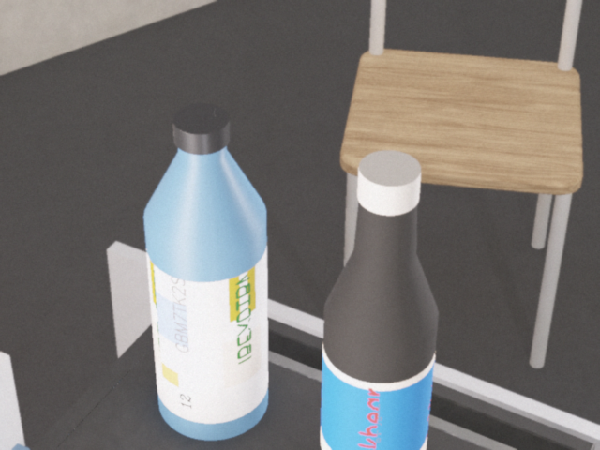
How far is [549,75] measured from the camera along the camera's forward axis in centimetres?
269.7

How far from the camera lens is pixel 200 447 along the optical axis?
819 millimetres

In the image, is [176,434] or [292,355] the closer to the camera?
[176,434]

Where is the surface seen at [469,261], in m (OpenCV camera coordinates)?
(0.370, 0.079, 2.961)

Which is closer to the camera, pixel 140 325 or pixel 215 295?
pixel 215 295

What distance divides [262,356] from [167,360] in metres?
0.057

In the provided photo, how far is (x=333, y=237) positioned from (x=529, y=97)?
1.980ft

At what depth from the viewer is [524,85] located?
8.749 ft

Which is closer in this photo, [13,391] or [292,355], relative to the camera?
[292,355]

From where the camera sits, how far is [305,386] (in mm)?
860

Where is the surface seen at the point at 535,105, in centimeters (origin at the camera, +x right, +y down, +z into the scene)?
(45.4, -23.0, 261.2)

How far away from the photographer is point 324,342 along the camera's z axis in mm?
716

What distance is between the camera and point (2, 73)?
354.3 cm

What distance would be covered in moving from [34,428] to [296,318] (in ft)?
3.592

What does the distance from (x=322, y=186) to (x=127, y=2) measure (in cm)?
88.5

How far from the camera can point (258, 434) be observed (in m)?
0.828

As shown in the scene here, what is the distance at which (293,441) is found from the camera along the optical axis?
32.43 inches
